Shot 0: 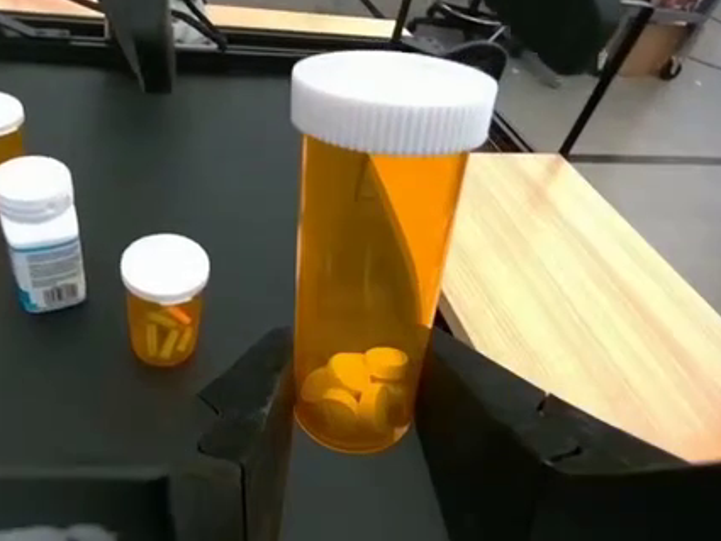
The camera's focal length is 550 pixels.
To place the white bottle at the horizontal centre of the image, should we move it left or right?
Right
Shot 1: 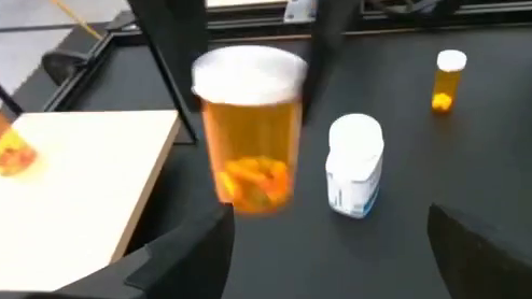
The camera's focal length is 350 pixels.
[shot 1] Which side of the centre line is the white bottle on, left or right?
Right
